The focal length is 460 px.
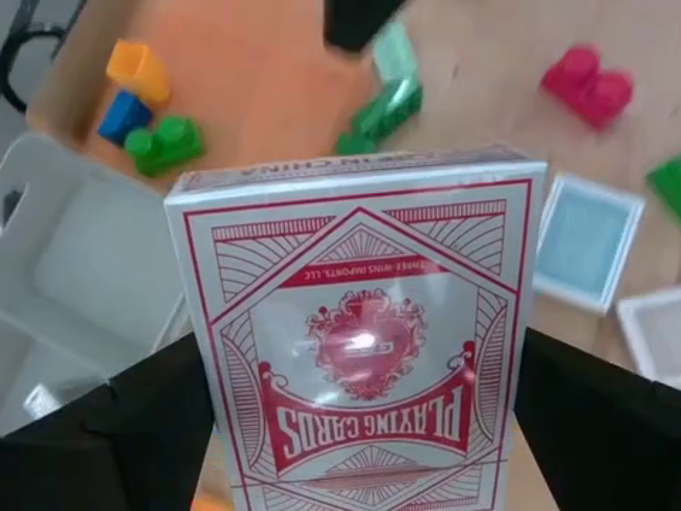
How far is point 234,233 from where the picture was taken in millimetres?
79

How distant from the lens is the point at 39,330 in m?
0.33

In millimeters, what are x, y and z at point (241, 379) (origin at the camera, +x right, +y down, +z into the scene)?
(-20, 25, 90)

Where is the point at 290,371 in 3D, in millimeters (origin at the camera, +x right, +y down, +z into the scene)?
(-10, 23, 91)

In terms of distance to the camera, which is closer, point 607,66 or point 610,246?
point 610,246

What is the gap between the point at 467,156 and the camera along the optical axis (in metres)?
0.09

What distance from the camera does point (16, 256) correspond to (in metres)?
0.40

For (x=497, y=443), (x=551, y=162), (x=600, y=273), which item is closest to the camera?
(x=497, y=443)

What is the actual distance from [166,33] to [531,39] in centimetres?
34.4

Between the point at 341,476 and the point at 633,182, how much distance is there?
371 mm

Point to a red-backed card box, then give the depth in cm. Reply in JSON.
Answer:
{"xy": [361, 334], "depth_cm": 8.9}

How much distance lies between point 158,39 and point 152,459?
19.00 inches

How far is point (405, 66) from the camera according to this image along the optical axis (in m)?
0.40

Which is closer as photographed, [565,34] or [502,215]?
[502,215]

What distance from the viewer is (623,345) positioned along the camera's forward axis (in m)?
0.35

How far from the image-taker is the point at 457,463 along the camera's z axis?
10.4cm

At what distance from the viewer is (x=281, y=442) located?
9.7cm

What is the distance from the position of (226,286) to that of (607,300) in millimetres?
338
